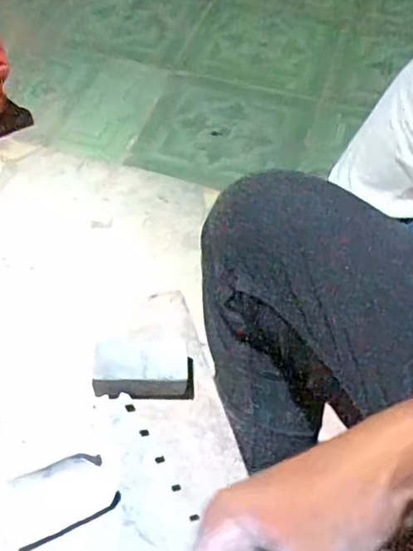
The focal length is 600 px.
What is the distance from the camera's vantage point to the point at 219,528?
0.905 feet

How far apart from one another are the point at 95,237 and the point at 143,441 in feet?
2.435

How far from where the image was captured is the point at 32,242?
3.956 feet

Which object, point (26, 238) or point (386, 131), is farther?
point (26, 238)

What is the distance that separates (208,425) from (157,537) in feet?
0.397

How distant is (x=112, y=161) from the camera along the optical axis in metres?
1.407

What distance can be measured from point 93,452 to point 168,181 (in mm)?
835

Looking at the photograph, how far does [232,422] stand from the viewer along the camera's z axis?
565 millimetres

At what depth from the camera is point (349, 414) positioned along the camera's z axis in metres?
0.536

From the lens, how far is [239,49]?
1607mm

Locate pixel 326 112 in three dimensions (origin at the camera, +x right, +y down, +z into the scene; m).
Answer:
(0.267, -0.366, 1.411)

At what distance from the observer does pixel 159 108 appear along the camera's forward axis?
4.666 ft

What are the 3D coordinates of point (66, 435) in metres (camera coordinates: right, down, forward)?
(-0.132, 0.151, 0.543)

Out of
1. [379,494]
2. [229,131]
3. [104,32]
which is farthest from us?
[104,32]

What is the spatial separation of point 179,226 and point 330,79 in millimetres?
597

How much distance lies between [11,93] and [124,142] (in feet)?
1.044

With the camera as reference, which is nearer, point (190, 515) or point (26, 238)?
point (190, 515)

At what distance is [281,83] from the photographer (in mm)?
1516

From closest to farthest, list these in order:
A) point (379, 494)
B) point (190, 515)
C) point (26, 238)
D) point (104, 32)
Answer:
point (379, 494), point (190, 515), point (26, 238), point (104, 32)

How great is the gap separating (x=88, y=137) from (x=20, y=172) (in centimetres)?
21.4

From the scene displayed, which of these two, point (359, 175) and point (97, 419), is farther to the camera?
point (359, 175)

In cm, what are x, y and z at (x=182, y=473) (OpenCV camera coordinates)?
(-2.2, 18.3, 53.9)

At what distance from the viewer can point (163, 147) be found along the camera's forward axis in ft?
4.563
